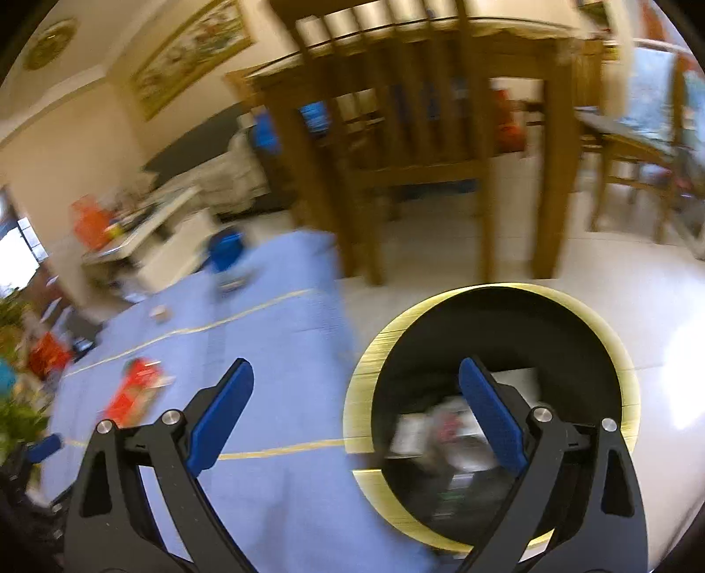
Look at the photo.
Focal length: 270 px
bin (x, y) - (489, 318)
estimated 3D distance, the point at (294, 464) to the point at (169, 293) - 0.344 m
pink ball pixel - No pink ball visible
